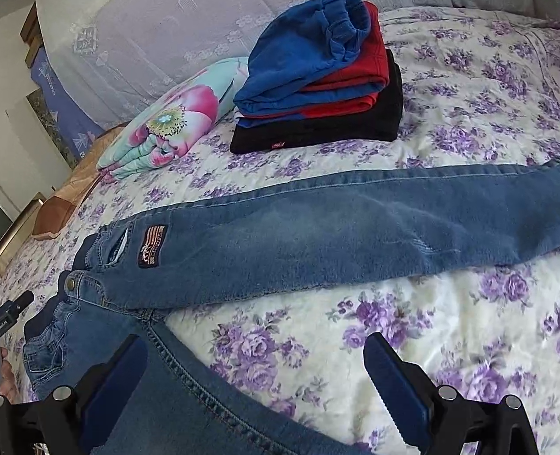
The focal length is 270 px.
Which of the floral bedspread at (430, 335) or the spot at (73, 359) is the shorter distance from the camera? The floral bedspread at (430, 335)
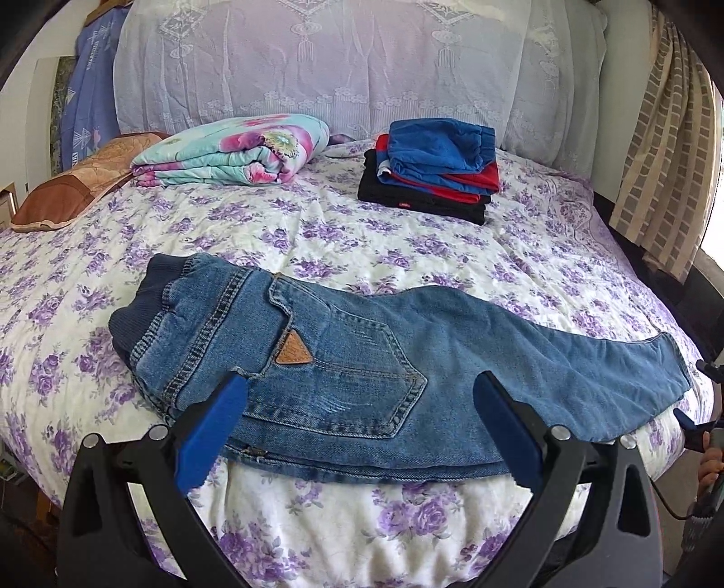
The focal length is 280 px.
Which of the spot at (587, 349) or the rolled floral quilt at (235, 154) is the shorter distance from the camera? The spot at (587, 349)
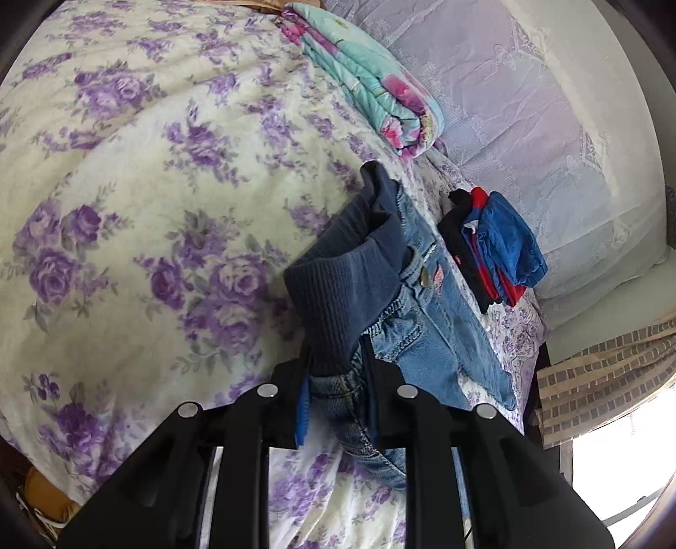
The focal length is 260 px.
Which of the floral bedspread at (140, 237) or the folded teal floral blanket at (372, 85) is the shorter distance from the camera? The floral bedspread
